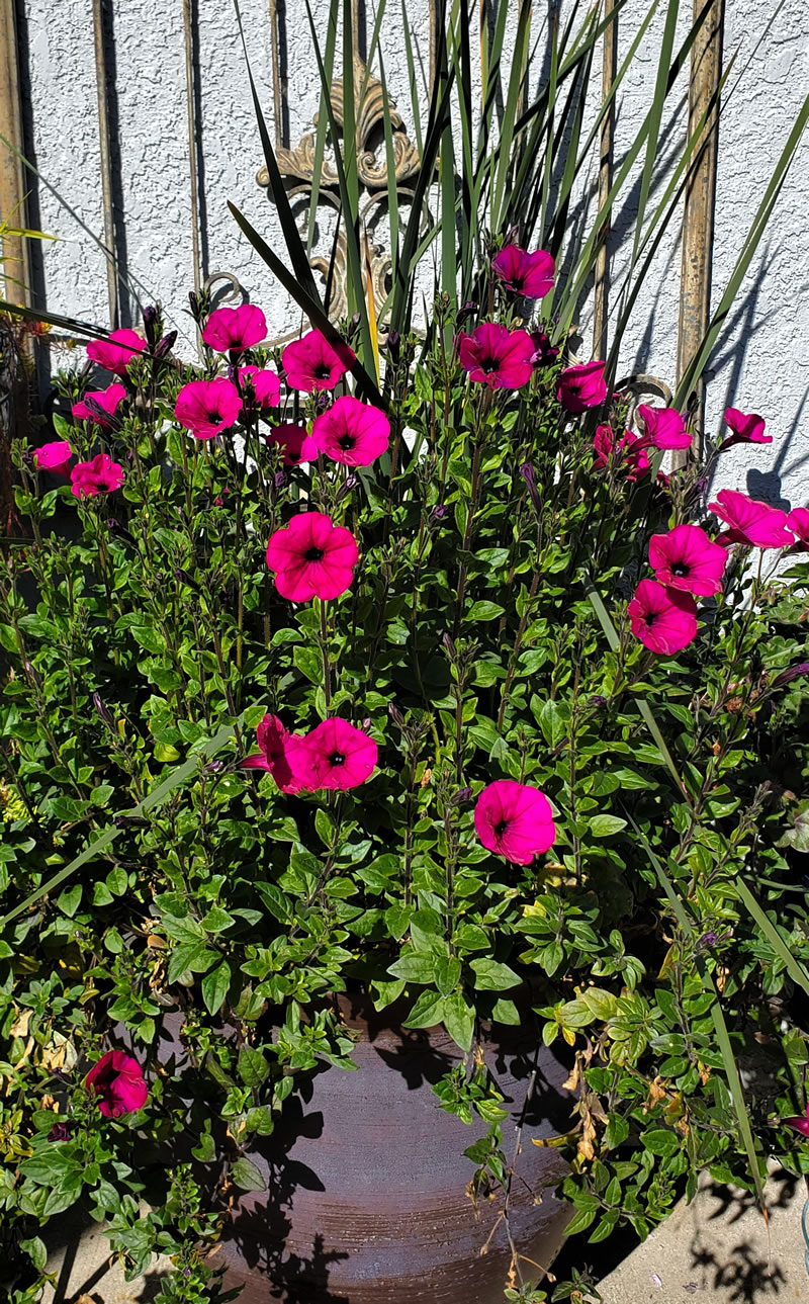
- the pink petunia flower seen at (515,820) camera distance (millimeters): 900
- distance between the pink petunia flower seen at (515,820) and the ornamental grass blade seen at (306,302) (millimeters): 404
- the ornamental grass blade seen at (306,302) distance to camera (millimeters): 965
